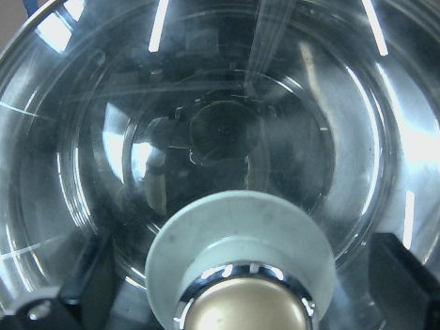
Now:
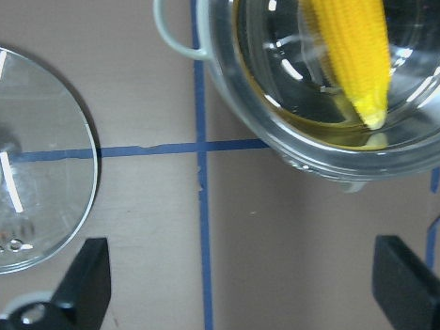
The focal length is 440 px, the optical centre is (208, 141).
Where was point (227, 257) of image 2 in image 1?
out of view
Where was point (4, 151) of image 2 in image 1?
out of view
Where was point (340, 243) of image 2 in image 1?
out of view
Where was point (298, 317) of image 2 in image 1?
out of view
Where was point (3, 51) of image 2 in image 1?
out of view
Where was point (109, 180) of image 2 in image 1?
out of view
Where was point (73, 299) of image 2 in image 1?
on the gripper
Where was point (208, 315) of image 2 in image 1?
out of view
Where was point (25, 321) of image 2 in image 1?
on the gripper
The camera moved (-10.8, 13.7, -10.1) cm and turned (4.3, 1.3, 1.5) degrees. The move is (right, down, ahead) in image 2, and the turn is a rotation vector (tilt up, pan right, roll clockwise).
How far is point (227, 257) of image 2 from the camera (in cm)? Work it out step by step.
Match in image 1: out of view, so can't triangulate
Depth ~ 46.3 cm
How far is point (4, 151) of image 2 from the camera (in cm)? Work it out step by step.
Match in image 1: out of view, so can't triangulate
Depth ~ 43.6 cm
